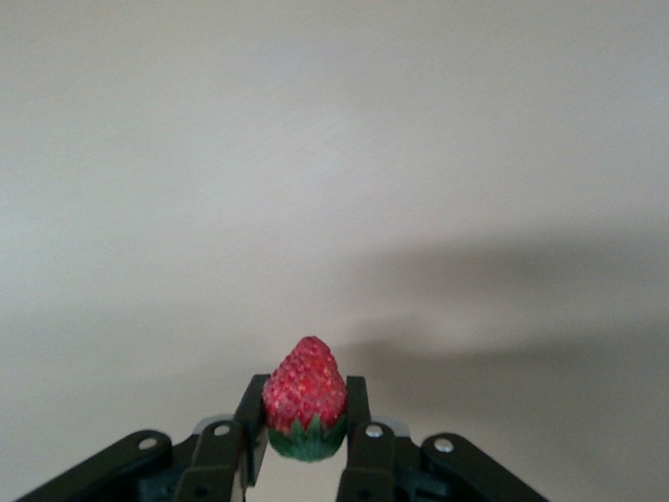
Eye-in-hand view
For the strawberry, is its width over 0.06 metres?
no
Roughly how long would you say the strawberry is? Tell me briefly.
Best guess, 0.041 metres.
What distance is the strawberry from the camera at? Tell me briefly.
Approximately 0.130 metres.
